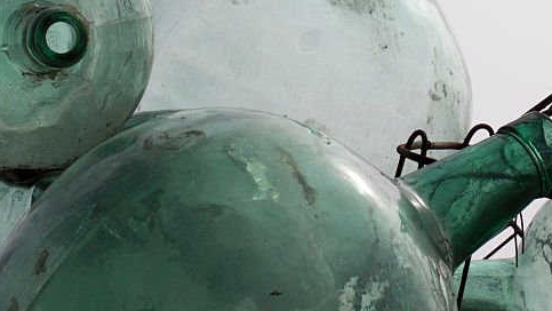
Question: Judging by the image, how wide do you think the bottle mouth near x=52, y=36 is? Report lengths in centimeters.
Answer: About 5.0 centimeters

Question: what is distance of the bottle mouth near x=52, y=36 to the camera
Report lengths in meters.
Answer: About 1.596 meters

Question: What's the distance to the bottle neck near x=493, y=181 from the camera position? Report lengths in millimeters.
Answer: About 1722 millimeters

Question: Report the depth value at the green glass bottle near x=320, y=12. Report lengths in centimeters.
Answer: About 198.0 centimeters

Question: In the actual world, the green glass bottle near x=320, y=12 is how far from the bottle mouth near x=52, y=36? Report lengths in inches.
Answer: About 16.8 inches

